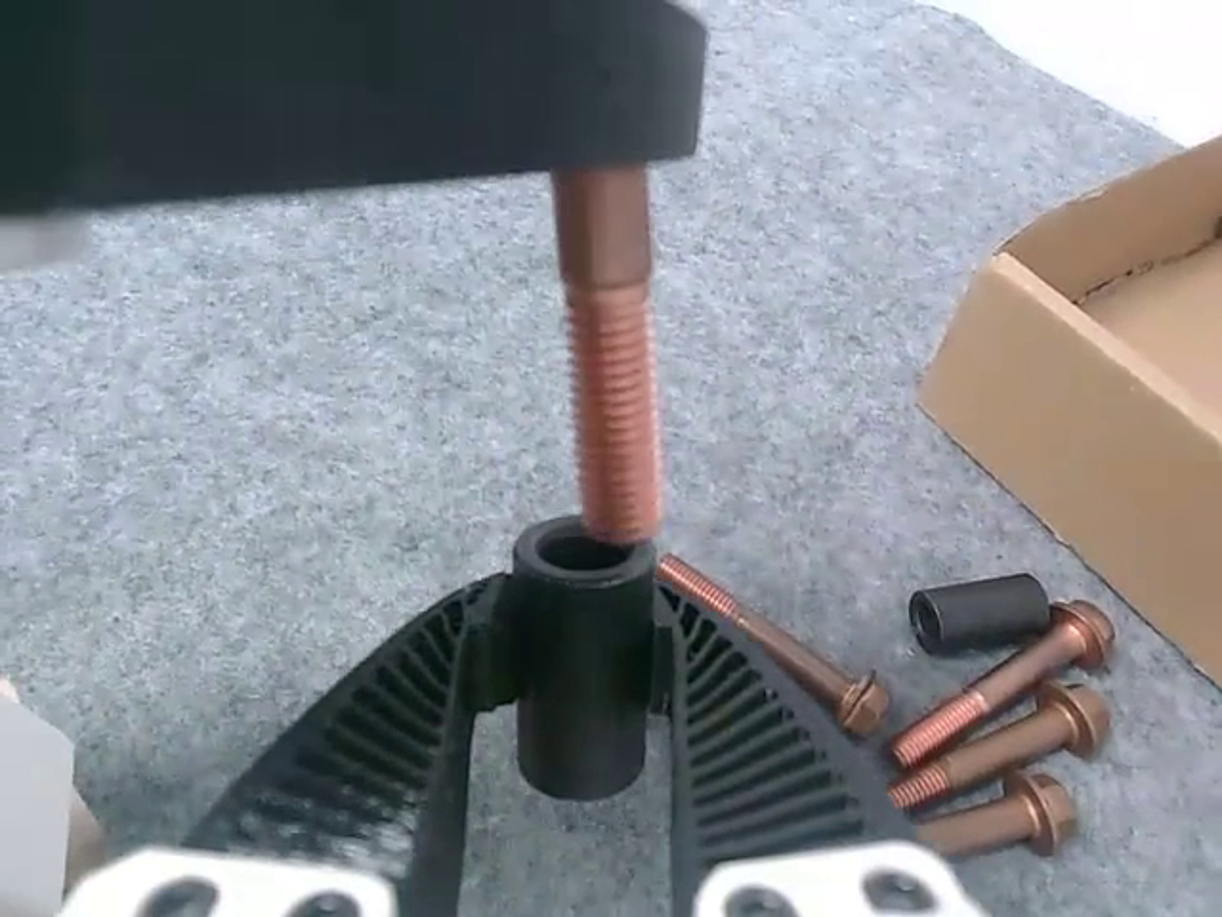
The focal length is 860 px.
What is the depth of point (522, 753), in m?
0.13
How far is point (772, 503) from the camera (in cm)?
27.6
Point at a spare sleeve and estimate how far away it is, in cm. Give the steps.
Location: (980, 612)
Edge pixels: (976, 582), (986, 650)
Size in pixels = √((986 - 976)² + (650 - 582)²) = 69 px
Actual size ≈ 1.9 cm
Distance = focal length · actual size / size in pixels = 860 · 1.9 / 69 = 23.7 cm
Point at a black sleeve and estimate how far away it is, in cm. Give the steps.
Location: (583, 725)
Edge pixels: (507, 656), (654, 661)
Size in pixels = √((654 - 507)² + (661 - 656)²) = 147 px
Actual size ≈ 2.1 cm
Distance = focal length · actual size / size in pixels = 860 · 2.1 / 147 = 12.3 cm
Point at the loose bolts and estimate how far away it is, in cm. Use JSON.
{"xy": [993, 736], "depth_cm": 22.7}
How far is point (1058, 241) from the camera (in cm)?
28.2
